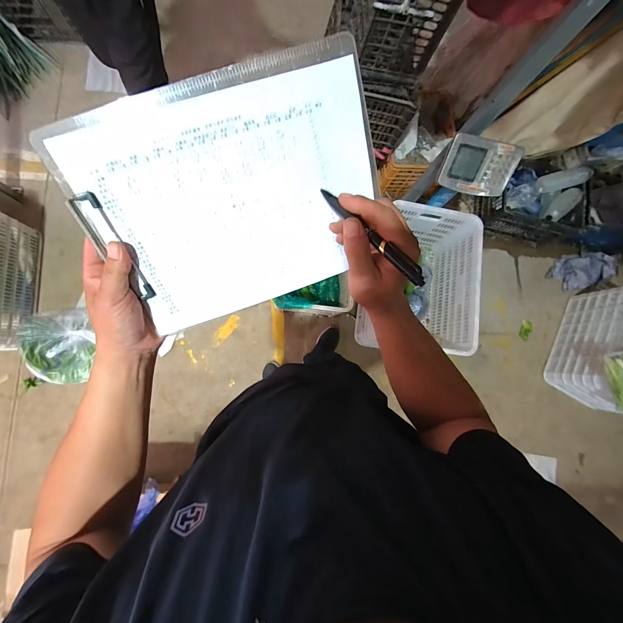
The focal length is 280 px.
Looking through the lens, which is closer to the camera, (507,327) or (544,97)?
(544,97)

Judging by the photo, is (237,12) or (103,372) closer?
(103,372)

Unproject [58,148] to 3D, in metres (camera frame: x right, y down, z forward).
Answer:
(-0.227, -0.146, 0.247)

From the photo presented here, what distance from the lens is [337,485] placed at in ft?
0.733

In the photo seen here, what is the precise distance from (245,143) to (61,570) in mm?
396

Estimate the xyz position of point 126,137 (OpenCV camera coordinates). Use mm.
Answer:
(-170, -160, 254)

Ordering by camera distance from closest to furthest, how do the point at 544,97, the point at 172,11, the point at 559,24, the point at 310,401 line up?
the point at 310,401
the point at 559,24
the point at 544,97
the point at 172,11

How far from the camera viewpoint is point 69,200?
0.264 m

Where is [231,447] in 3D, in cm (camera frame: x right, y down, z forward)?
(-8.7, 14.8, 30.0)

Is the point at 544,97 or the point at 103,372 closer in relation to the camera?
the point at 103,372

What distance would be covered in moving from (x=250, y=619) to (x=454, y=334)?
130.3cm

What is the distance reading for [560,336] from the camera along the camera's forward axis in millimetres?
1674

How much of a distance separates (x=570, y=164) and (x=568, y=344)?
110.2 cm

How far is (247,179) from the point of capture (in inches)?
11.28

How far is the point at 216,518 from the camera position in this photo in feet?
0.693

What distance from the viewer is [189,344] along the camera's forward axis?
142.4 centimetres

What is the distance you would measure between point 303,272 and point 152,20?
4.179 feet

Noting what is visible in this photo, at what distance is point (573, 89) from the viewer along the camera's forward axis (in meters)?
1.233

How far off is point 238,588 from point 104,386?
0.833ft

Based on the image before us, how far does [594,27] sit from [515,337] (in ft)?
4.613

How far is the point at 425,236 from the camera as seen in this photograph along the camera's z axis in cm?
145.8

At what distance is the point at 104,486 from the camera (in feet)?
1.010

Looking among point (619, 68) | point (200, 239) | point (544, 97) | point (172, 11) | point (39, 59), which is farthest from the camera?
point (172, 11)
